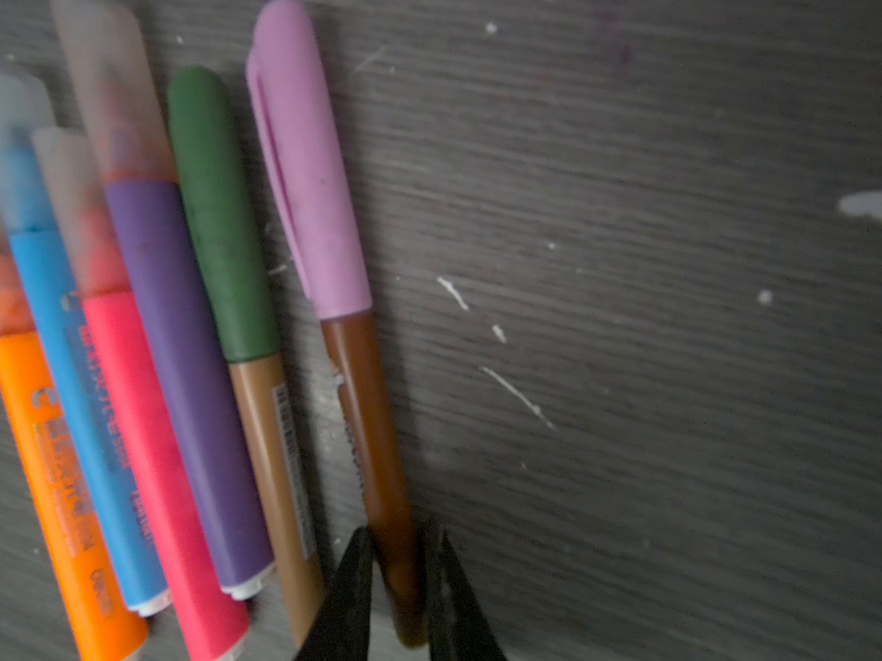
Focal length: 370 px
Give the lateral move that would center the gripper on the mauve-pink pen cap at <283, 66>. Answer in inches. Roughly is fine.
1 left
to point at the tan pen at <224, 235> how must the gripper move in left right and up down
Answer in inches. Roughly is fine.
2 left; 3 up
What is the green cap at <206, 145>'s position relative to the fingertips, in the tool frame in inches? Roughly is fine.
2 left; 3 up; 1 forward
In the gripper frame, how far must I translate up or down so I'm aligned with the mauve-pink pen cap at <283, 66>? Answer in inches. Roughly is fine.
4 up
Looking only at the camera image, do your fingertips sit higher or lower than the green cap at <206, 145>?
lower
